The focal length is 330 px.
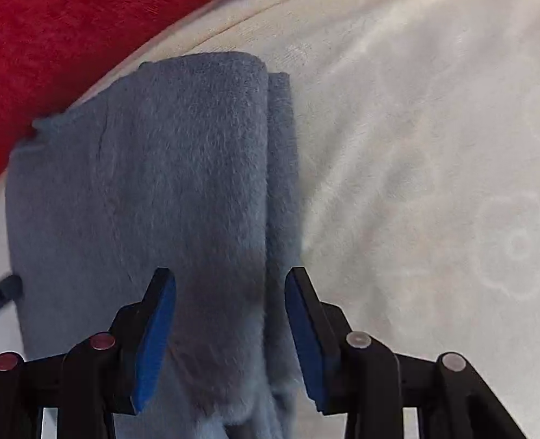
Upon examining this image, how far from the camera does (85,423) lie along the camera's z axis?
5.1cm

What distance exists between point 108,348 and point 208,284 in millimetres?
74

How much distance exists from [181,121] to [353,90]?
3.62 inches

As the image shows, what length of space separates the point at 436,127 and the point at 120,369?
0.537 ft

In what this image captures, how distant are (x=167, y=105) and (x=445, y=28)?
0.159 metres

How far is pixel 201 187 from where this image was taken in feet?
0.495

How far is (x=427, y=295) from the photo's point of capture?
0.146 meters

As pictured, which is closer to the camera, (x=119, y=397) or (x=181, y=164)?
(x=119, y=397)

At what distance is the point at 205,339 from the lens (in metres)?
0.144

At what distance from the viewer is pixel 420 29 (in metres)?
0.146

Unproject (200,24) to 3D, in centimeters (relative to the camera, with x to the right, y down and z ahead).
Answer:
(-4.3, -12.8, 18.8)

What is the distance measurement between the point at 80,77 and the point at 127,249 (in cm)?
14.4

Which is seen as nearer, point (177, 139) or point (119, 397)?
point (119, 397)

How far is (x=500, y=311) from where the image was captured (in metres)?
0.130

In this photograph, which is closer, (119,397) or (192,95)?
(119,397)

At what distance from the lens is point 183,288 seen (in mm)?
152

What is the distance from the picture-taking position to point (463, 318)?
138 mm

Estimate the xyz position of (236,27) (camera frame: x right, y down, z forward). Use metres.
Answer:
(-0.019, -0.121, 0.185)

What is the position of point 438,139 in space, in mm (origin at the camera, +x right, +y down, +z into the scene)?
(84, -37, 146)

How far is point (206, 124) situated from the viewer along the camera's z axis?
151 millimetres

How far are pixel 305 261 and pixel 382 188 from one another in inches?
2.12
